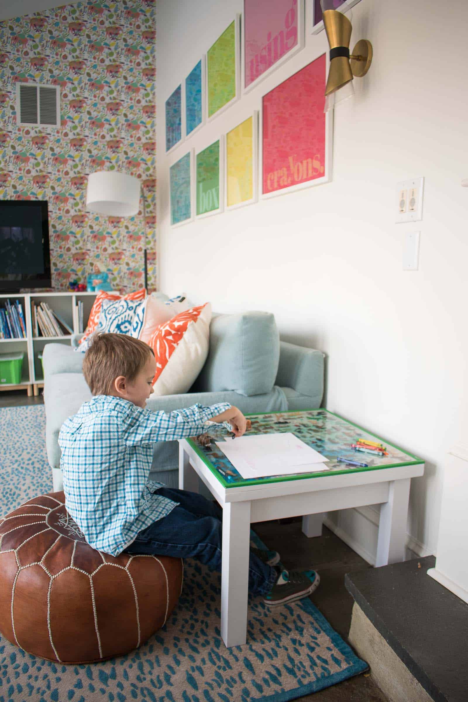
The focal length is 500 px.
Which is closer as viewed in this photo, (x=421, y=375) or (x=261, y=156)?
(x=421, y=375)

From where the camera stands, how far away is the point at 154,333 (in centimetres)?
213

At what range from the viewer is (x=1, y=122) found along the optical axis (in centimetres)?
392

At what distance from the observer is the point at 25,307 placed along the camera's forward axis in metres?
3.87

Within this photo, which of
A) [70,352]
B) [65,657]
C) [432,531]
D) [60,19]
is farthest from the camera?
[60,19]

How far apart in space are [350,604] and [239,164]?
2.05 meters

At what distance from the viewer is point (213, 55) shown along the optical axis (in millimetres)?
2842

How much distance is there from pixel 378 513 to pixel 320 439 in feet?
1.13

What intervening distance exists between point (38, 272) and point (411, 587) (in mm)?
3565

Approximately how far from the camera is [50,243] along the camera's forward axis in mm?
4125

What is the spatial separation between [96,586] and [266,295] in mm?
1560

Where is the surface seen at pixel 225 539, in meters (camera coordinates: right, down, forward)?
(-0.02, 0.47, 1.23)

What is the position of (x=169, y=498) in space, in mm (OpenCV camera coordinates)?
(-187, 431, 1451)

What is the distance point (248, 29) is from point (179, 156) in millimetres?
1342

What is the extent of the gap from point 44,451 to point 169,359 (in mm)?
1173

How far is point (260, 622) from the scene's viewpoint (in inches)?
53.4

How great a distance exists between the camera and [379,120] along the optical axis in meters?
1.54

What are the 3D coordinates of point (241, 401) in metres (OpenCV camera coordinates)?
(0.03, 0.18, 1.81)

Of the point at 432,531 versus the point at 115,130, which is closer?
the point at 432,531

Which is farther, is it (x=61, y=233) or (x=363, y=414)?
(x=61, y=233)

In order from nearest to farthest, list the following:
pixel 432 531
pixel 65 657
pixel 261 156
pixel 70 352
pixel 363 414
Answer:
pixel 65 657 → pixel 432 531 → pixel 363 414 → pixel 261 156 → pixel 70 352

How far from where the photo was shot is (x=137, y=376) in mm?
1309

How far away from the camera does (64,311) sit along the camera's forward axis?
4.34 m
